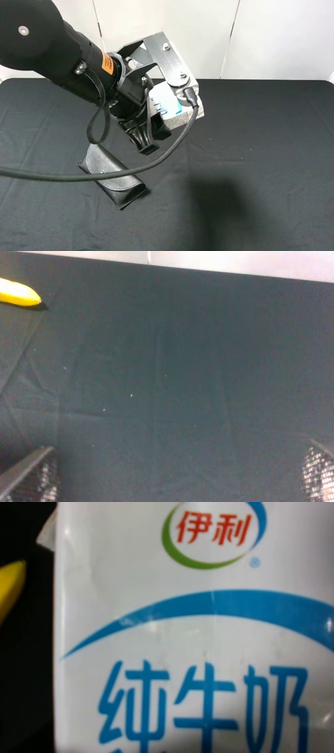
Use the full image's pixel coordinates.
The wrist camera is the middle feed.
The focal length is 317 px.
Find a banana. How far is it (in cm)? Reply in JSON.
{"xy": [18, 294], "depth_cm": 52.9}
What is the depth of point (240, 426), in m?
0.425
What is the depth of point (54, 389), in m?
0.441
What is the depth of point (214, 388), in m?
0.463
